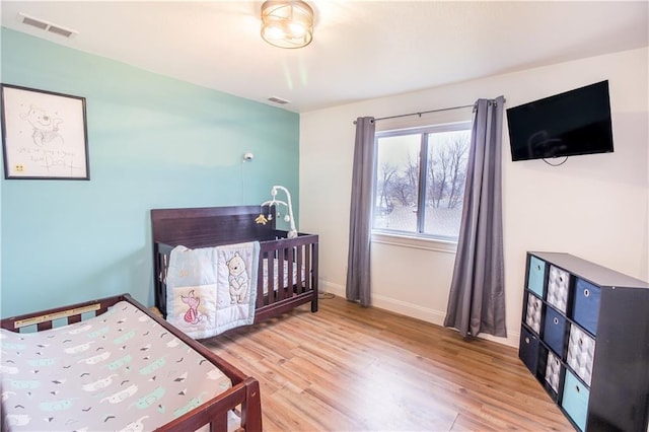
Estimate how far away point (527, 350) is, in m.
2.281
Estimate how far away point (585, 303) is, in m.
1.707
